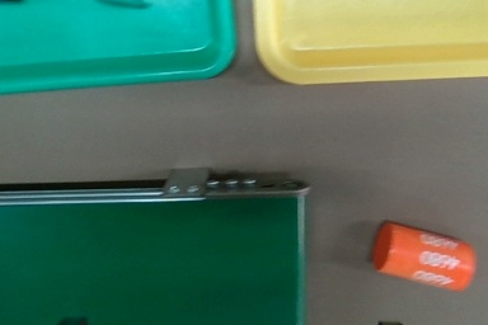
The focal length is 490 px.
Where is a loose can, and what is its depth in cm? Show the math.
Position in the image: (423, 255)
Edges: (373, 244), (475, 269)
Size in the image = √((475 - 373)² + (269 - 244)²) = 105 px
True size ≈ 9.3 cm
Distance from the camera = focal length · true size / size in the image = 490 · 9.3 / 105 = 43.4 cm
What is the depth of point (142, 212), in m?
0.383
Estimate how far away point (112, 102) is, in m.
0.427
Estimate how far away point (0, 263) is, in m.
0.394
